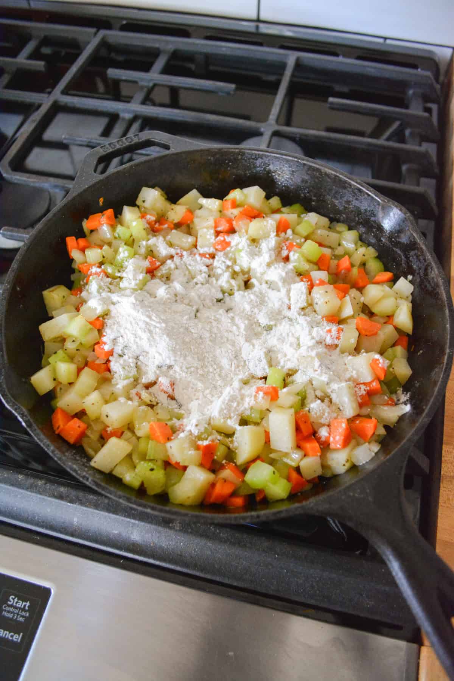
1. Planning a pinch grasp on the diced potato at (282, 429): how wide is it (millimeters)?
17 millimeters
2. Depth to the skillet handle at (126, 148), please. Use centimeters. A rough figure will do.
57 centimeters
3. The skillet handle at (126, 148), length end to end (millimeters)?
100 millimeters
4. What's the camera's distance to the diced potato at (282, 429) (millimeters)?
480 millimeters
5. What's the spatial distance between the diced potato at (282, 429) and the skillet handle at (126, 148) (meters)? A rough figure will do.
0.25 meters
